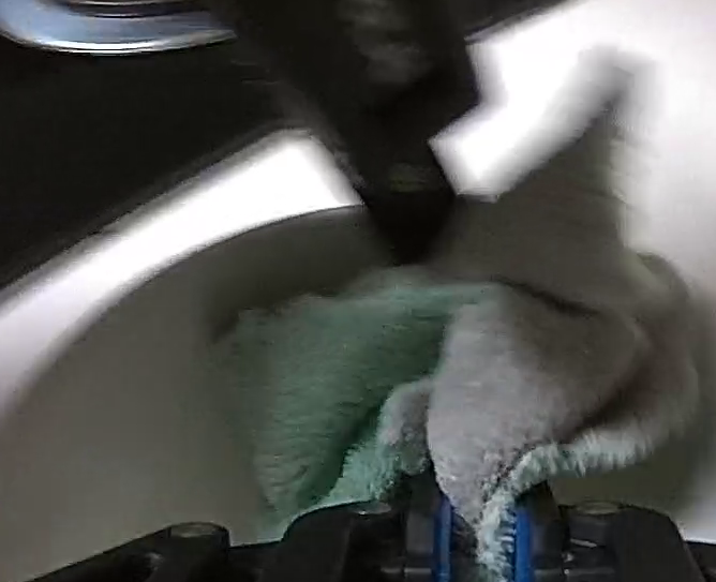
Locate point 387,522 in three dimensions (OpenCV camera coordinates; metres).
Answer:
(0.003, 0.030, 0.102)

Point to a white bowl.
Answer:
(91, 434)

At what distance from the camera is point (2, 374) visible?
0.908 ft

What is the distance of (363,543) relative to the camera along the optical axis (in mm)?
97

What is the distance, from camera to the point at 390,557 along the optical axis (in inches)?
3.86

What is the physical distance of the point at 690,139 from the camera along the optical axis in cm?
29.6

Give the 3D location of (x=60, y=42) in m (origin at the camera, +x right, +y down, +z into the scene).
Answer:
(-0.152, -0.124, 0.379)

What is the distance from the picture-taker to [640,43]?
13.03 inches

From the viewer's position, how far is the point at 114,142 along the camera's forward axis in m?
0.335

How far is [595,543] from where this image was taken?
0.096 m

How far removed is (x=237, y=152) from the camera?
1.056 ft
